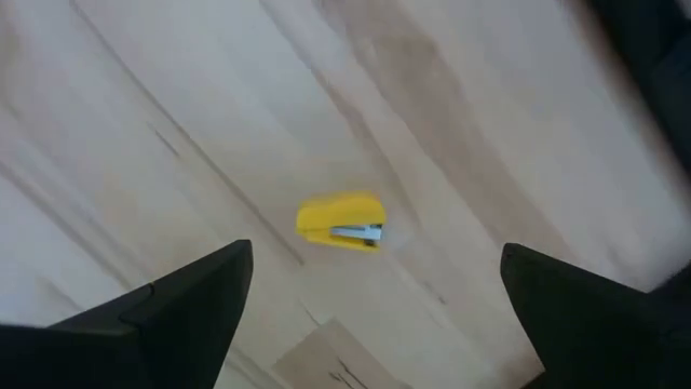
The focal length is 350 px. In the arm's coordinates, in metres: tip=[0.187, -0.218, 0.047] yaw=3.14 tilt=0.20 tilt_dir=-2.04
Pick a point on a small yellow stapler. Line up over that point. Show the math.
Small yellow stapler: at (340, 220)
Spot straight below the gripper: (360, 221)
Gap right in the picture ~ -0.009 m
Gap up in the picture ~ 0.001 m
Picture right, in the arm's axes = (cos(yaw), sin(yaw)) = (cos(3.14), sin(3.14)) = (-1.000, 0.002)
Picture up, in the arm's axes = (-sin(yaw), cos(yaw)) = (-0.002, -1.000)
Move = gap right * picture right + gap up * picture up = -0.009 * (-1.000, 0.002) + 0.001 * (-0.002, -1.000) = (0.009, -0.001) m
Goal = tip + move = (0.187, -0.218) + (0.009, -0.001) = (0.196, -0.219) m
Length of the move = sqrt(0.009**2 + (-0.001)**2) = 0.009 m
Already lined up (within 0.02 m)? 0.009 < 0.02, so yes
